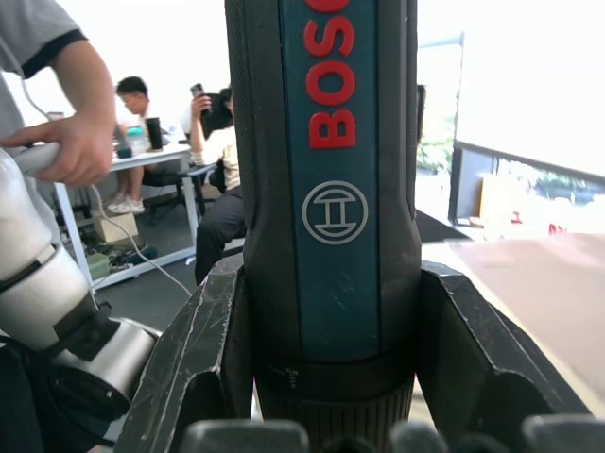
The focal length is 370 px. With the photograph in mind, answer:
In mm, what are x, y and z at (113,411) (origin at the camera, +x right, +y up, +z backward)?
(-140, -139, -268)

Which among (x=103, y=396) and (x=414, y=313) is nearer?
(x=414, y=313)

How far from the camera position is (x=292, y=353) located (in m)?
0.077

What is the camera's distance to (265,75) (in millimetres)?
63

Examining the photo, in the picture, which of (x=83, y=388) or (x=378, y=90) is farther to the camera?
(x=83, y=388)

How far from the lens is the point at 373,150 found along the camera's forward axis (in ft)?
0.214

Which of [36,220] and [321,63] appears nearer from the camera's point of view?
[321,63]

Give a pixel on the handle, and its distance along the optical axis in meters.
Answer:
(332, 189), 0.066 meters

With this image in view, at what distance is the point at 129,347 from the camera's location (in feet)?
0.928

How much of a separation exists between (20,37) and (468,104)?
1300mm

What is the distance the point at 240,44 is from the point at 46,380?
320mm

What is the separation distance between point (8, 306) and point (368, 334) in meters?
0.284

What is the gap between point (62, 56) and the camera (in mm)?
567

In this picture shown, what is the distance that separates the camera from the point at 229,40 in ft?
0.218

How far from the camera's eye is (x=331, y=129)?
0.064 m

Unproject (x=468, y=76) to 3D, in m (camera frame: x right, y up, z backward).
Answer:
(0.589, 0.526, -1.338)

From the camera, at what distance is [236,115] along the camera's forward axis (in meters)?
0.068

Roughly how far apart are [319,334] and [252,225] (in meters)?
0.025
